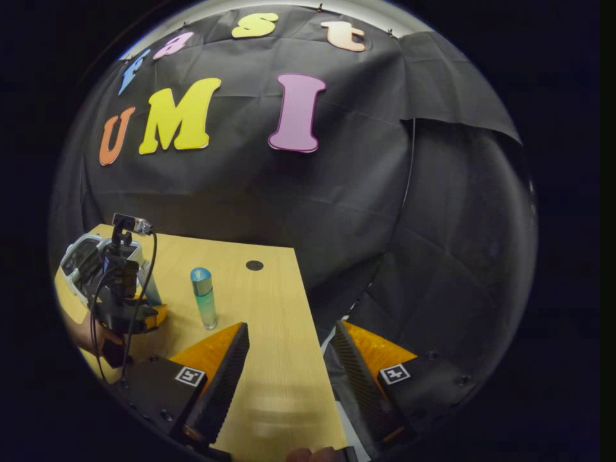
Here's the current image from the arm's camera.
pixel (441, 136) or the bottle seen at (204, 299) nearer to camera
bottle seen at (204, 299)
In this picture, how far from the camera is pixel (165, 293) in cm? Leave out the unit.
43.4
What's the camera depth reading for pixel (412, 183) in cm? Leave out the unit.
76.2
Let me check the distance from the bottle seen at (204, 299) to pixel (412, 183). In cm, please. Leave out the unit.
83.3
I need to know if pixel (296, 408) is closer than 50 cm to the camera. Reply YES or NO.
YES
what's the real distance pixel (339, 252) to pixel (307, 320)
In cm, please. Leave out the unit.
45.8
